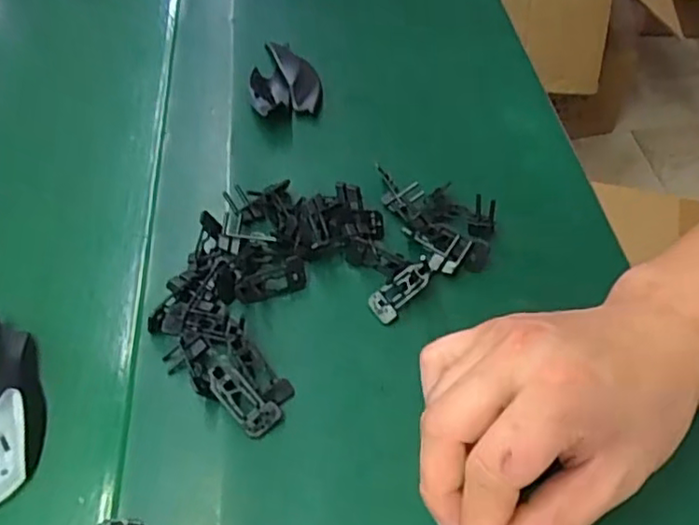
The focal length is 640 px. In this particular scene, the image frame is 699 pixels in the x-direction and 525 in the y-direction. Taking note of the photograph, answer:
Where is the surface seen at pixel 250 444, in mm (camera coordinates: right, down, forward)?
(-50, 92, 324)

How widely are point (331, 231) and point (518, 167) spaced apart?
14.6cm

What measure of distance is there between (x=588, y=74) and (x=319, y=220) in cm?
97.9

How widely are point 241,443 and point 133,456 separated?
5.5 cm

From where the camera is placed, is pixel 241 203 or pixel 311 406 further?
pixel 241 203

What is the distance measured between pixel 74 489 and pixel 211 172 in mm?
224

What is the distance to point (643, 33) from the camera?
5.267ft

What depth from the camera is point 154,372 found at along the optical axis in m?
0.35

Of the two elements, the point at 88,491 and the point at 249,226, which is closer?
the point at 88,491

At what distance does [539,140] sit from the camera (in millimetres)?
466

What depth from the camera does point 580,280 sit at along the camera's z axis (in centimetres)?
38.9

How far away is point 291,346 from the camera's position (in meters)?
0.36

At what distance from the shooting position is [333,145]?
1.548 feet

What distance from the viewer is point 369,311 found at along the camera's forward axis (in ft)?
1.24

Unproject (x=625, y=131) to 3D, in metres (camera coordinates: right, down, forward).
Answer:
(0.629, -0.299, 1.459)

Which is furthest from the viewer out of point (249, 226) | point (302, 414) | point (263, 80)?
point (263, 80)

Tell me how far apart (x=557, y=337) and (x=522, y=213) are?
16.5cm

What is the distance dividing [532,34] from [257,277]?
0.98 metres

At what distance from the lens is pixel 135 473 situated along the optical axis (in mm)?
320

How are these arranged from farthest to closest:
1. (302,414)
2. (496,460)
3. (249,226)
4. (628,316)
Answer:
(249,226)
(302,414)
(628,316)
(496,460)

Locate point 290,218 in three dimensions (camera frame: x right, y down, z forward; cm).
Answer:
(-3.7, -2.8, 40.7)

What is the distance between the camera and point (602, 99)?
1397 millimetres
